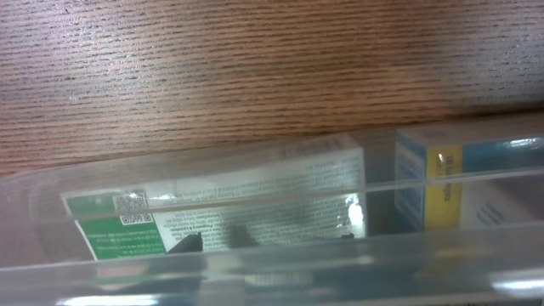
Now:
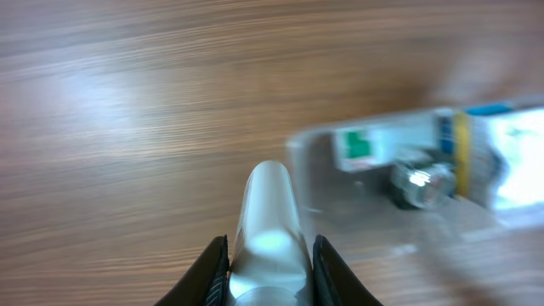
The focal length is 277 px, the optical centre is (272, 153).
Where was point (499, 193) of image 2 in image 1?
out of view
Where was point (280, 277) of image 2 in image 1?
moved
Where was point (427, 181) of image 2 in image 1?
out of view
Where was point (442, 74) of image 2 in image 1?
[408, 21]
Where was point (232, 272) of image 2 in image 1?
on the gripper
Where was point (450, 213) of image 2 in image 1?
out of view
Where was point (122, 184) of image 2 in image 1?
out of view
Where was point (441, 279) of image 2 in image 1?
out of view
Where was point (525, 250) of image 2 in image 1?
out of view
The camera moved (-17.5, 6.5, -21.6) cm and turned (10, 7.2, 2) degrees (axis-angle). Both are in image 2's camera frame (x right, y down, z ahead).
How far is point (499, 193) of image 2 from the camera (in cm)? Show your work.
In image 1: out of view, so can't triangulate
Depth ≈ 29.5 cm
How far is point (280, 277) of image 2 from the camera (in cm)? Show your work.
In image 1: it moved, so can't triangulate
Depth ≈ 8.0 cm
